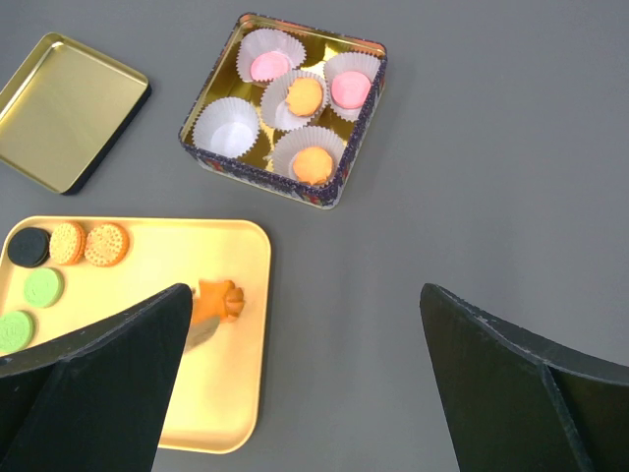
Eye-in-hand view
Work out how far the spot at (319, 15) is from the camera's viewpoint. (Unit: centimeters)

46.7 centimeters

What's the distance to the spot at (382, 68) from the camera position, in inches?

15.3 inches

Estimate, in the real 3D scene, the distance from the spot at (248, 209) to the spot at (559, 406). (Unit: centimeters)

37.1 centimeters

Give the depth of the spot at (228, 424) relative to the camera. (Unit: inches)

14.2 inches

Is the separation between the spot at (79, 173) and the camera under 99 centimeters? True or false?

true

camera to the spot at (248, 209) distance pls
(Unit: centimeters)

41.4 centimeters

